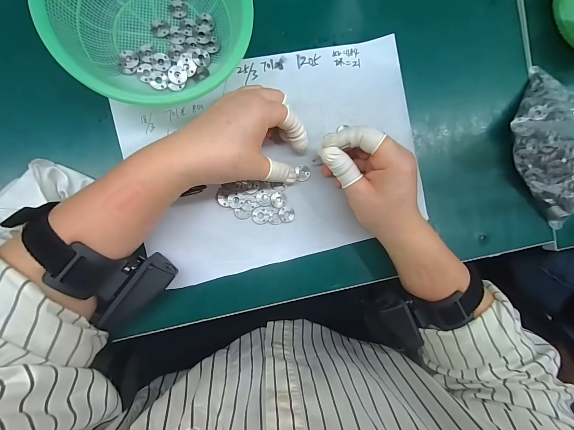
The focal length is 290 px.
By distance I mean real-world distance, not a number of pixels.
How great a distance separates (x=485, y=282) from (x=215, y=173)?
30.6cm

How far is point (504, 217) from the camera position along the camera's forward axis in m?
0.353

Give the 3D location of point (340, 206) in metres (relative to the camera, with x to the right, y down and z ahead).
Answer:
(0.055, -0.009, 0.303)

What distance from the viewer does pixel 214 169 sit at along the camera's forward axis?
0.223 m

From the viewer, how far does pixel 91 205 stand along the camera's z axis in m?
0.206

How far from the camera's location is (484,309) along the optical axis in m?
0.280

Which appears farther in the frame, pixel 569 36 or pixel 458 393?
pixel 569 36

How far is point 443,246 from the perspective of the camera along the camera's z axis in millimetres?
288

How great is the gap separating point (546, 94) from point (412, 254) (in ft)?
0.828

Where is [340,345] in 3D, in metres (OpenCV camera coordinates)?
(0.074, 0.180, 0.404)

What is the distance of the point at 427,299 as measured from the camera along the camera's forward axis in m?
0.286

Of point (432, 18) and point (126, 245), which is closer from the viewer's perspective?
point (126, 245)

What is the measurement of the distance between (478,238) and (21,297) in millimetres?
421

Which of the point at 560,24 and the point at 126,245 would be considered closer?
the point at 126,245

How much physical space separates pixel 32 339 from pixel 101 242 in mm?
77

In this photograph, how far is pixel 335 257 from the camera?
12.56 inches

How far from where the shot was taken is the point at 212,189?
29.1 centimetres

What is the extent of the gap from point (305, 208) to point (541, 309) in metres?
0.605

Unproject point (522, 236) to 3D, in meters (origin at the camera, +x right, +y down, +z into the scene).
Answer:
(0.288, 0.026, 0.356)

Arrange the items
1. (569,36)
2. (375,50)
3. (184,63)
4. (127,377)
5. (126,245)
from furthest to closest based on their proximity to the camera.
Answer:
(127,377)
(569,36)
(375,50)
(184,63)
(126,245)

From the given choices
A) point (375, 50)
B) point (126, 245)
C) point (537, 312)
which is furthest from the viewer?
point (537, 312)

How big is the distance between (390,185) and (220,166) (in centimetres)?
13.9

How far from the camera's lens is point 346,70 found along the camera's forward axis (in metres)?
0.314
